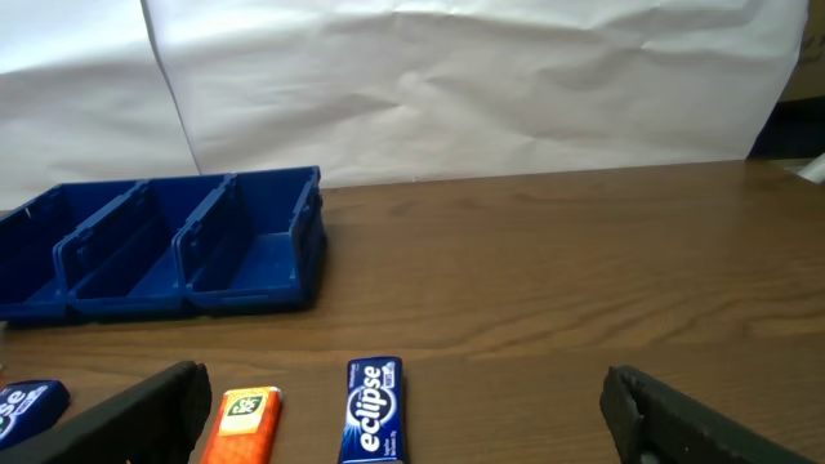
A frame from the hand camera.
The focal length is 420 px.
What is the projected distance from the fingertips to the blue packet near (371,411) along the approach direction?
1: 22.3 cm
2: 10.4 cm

2

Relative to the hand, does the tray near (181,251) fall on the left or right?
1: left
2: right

1

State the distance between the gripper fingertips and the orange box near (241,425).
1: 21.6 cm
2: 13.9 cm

1

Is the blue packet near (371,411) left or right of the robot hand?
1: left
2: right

1

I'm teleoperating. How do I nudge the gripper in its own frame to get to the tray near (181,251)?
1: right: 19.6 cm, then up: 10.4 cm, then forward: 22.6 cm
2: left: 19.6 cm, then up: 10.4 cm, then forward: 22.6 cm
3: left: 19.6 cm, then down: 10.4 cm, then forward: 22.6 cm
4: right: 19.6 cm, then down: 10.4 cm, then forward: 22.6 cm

3

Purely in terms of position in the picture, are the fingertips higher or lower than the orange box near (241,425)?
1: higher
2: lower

1

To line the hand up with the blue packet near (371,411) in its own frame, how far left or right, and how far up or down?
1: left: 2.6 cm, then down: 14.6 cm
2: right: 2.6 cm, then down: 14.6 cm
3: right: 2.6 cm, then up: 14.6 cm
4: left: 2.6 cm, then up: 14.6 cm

1

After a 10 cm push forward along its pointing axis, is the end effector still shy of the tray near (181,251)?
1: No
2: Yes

2

